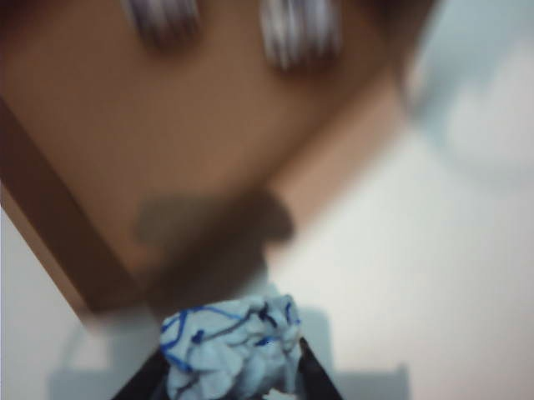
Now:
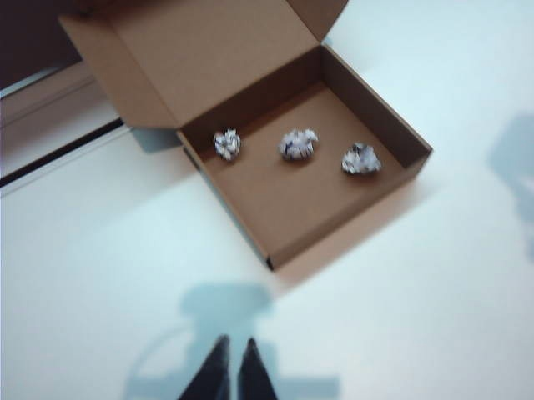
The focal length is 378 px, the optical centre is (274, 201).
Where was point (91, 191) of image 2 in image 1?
out of view
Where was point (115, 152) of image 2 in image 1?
out of view
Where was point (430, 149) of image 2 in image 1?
out of view
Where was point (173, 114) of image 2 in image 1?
out of view
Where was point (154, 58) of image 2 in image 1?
out of view
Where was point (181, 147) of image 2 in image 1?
out of view
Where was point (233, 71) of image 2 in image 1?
out of view
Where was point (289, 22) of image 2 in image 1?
out of view
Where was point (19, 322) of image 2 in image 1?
out of view
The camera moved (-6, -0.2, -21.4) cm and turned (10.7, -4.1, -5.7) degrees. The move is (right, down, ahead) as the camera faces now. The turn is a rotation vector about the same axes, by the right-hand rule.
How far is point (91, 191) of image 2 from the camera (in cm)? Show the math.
In image 1: out of view, so can't triangulate
Depth ≈ 47.2 cm
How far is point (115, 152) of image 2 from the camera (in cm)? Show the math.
In image 1: out of view, so can't triangulate
Depth ≈ 48.9 cm
